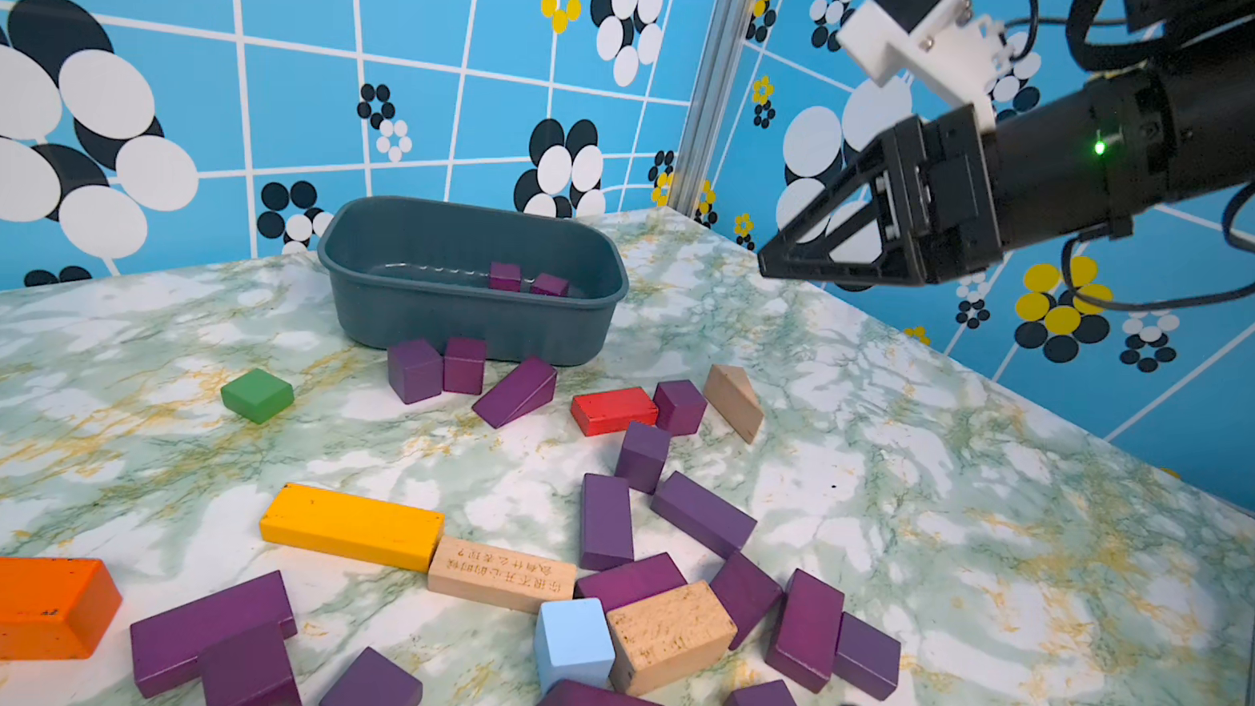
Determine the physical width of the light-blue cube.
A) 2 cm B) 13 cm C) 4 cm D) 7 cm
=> C
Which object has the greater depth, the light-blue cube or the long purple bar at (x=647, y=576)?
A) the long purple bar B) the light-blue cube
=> A
